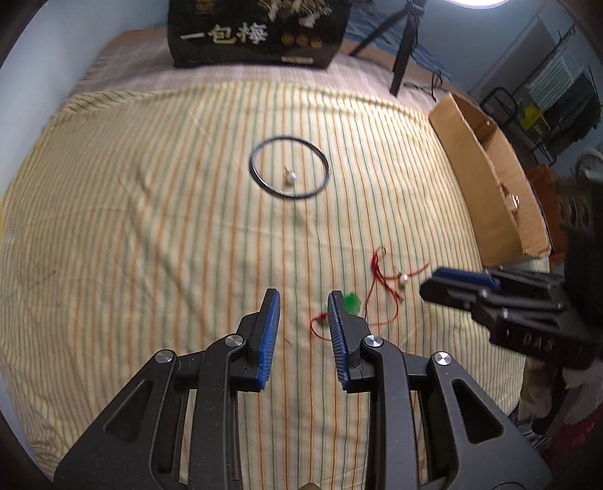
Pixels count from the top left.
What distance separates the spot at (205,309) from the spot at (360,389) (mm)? It comes to 112 mm.
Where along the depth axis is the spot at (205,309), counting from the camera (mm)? Depth: 140 mm.
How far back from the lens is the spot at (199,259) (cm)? It's roughly 15.0 cm from the lens.
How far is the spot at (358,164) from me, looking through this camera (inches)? About 8.7 in from the camera.
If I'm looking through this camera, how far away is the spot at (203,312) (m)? The camera is 0.139 m from the spot at (203,312).
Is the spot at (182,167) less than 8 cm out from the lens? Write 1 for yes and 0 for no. 0
